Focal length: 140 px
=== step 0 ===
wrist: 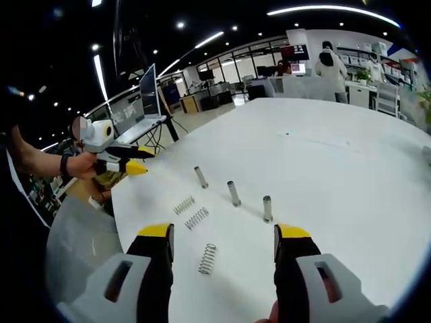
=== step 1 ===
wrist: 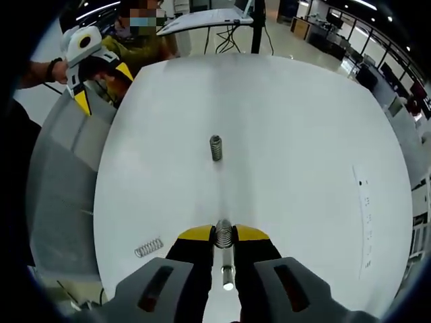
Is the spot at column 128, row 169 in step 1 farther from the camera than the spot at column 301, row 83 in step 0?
no

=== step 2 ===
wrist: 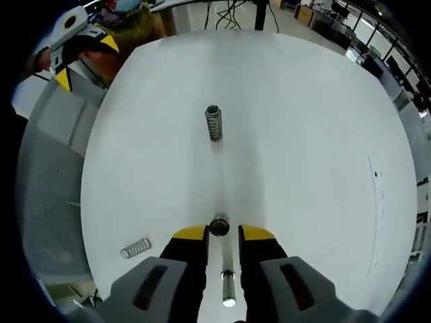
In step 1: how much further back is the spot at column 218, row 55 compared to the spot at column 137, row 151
about 0.14 m

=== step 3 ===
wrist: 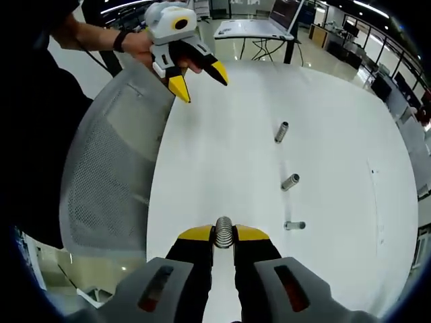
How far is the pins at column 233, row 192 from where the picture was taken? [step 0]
about 0.25 m

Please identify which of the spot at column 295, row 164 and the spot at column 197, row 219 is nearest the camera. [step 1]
the spot at column 197, row 219

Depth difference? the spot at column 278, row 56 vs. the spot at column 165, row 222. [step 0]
about 3.88 m

